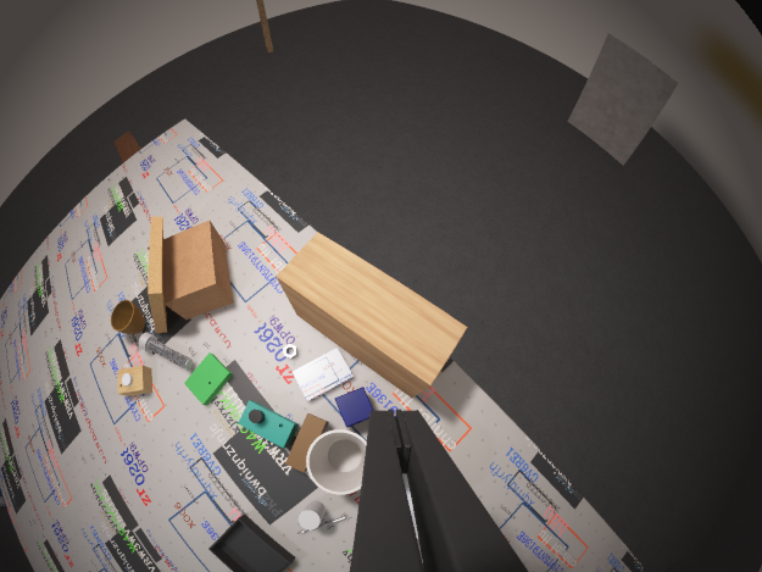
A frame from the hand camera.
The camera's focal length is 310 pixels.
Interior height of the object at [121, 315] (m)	0.04m
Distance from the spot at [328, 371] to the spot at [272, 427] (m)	0.11m
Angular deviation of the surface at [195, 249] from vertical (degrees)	90 deg
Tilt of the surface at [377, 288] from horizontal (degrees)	0 deg
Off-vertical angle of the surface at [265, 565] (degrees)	90 deg
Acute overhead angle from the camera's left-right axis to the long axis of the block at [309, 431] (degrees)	70 deg
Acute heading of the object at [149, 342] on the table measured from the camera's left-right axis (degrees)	17 deg
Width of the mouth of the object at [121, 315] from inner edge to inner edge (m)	0.05m
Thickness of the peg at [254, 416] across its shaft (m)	0.02m
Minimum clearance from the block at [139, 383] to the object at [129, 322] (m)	0.06m
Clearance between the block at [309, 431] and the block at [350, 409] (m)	0.02m
